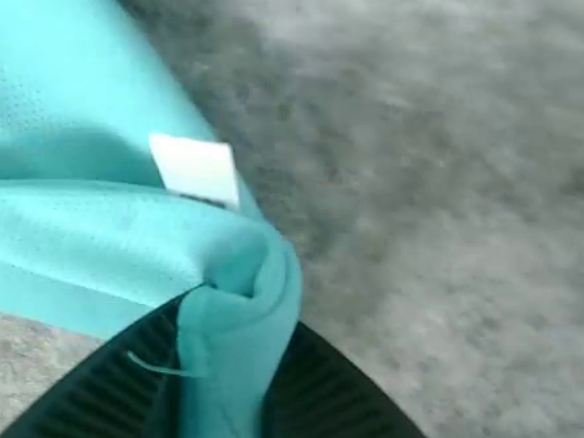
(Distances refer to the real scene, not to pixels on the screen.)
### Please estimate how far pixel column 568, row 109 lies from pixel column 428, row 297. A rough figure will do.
6 cm.

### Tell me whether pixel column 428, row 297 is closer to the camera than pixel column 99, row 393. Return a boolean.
False

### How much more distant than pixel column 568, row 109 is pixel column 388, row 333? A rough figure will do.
4 cm.

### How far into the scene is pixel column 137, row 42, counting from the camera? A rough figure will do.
11 cm.

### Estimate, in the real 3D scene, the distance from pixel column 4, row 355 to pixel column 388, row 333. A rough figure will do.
12 cm.

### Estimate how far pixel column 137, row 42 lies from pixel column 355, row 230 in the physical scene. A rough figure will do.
7 cm.

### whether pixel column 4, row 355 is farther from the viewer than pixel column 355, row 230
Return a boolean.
True

